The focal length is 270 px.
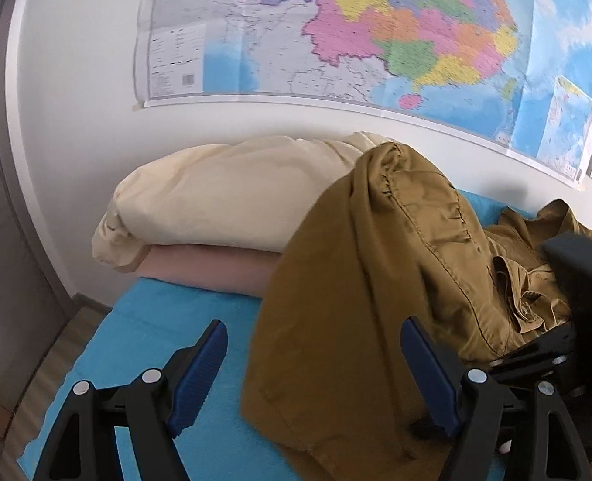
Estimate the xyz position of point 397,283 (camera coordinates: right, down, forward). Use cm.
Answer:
(6.1, 2.6, 15.3)

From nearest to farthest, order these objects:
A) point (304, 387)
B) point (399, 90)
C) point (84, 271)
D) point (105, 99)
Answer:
point (304, 387)
point (399, 90)
point (105, 99)
point (84, 271)

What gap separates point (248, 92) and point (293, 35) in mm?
124

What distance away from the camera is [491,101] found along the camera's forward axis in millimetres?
328

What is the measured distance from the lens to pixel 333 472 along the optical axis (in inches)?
4.77

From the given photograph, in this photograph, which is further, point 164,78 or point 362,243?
point 164,78

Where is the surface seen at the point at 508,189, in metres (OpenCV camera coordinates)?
(0.419, -0.107, 0.411)

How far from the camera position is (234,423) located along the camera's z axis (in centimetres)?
14.4

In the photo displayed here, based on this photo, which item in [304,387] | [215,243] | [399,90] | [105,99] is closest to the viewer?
[304,387]

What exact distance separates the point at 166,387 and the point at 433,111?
0.480 m

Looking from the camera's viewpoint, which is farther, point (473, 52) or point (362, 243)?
point (473, 52)

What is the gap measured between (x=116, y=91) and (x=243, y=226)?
19.97 inches

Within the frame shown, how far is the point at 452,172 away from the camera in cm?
42.7

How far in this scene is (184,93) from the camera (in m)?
0.421

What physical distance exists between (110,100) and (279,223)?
21.51 inches

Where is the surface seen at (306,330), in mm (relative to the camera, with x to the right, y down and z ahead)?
(7, 58, 168)

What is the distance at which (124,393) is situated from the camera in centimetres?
6.2

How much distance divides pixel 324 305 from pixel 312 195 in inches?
4.13

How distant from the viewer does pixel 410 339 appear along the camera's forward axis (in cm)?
9.3

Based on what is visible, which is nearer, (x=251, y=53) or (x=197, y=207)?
(x=197, y=207)

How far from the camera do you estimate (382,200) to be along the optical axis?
17.1 cm

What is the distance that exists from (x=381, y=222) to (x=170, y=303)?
0.188 meters

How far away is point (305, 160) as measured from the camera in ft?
0.804
